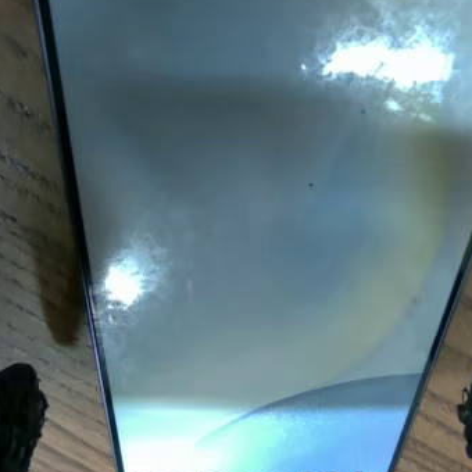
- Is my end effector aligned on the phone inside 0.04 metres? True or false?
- False.
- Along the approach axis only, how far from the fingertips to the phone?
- 0.007 metres.
